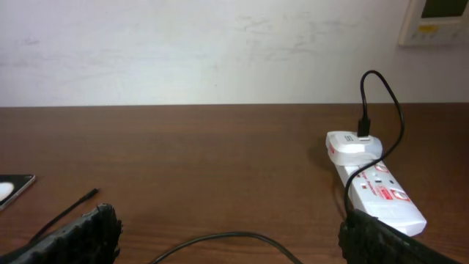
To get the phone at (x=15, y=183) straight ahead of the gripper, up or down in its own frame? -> Move the gripper down.
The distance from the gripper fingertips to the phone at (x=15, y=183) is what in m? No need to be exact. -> 0.45 metres in a straight line.
